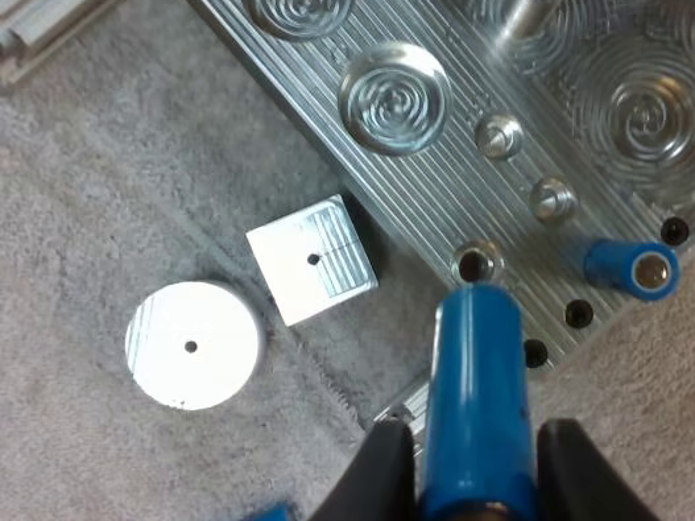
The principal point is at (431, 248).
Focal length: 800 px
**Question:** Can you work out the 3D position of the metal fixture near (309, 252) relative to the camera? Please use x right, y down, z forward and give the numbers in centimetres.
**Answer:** (-4.8, 0.1, 31.1)

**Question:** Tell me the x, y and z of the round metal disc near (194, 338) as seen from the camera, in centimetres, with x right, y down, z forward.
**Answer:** (-9.2, 3.5, 31.0)

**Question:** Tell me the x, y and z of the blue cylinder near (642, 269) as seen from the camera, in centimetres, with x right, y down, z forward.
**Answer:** (6.4, 0.6, 24.6)

